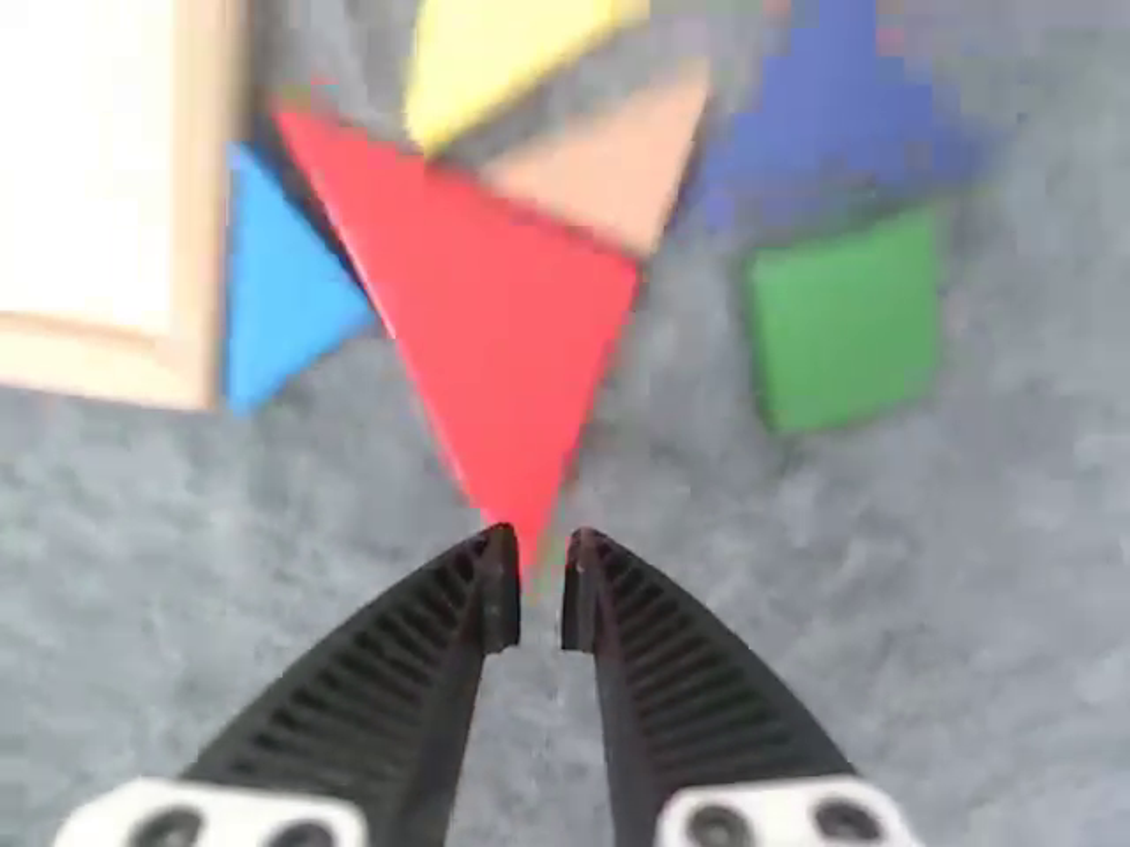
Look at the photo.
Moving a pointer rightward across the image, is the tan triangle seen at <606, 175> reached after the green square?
No
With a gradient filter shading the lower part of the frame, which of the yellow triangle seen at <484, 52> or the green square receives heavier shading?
The green square
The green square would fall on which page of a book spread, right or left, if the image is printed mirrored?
Left
